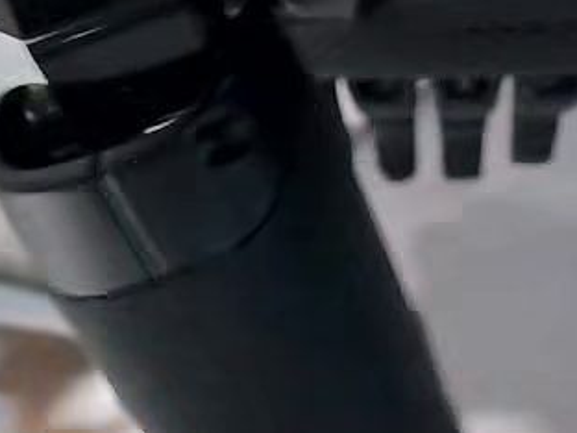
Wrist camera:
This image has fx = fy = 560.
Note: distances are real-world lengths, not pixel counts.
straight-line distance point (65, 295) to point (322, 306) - 1.5 inches
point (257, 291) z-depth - 3.3 inches
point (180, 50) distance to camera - 2.7 inches
